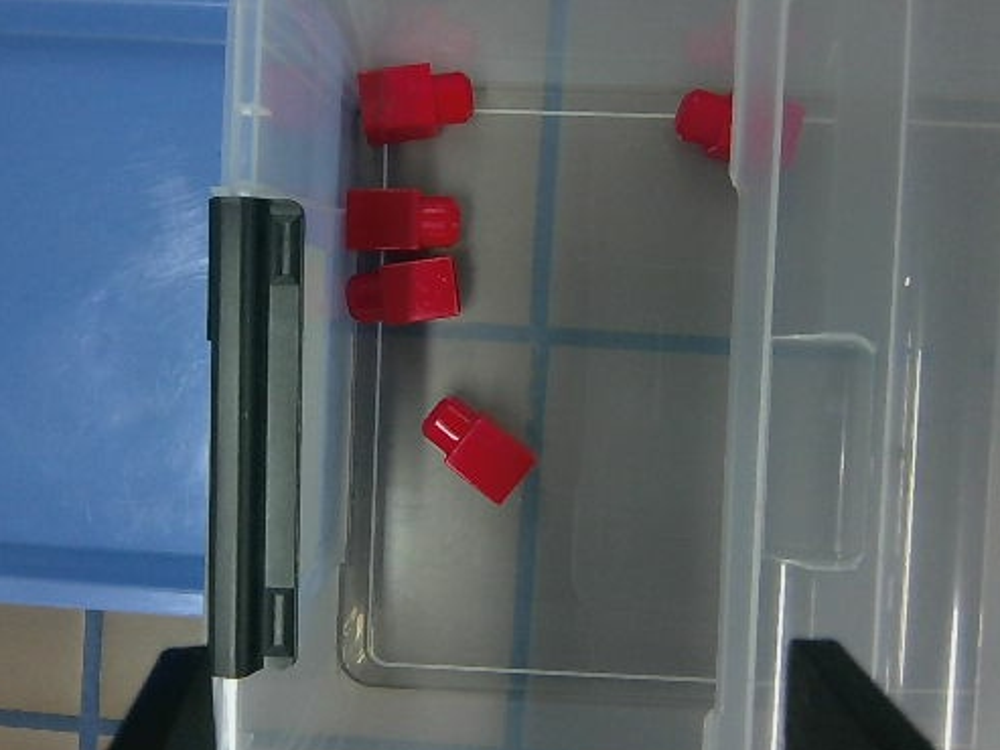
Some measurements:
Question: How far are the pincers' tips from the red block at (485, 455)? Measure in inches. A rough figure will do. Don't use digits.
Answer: twelve inches

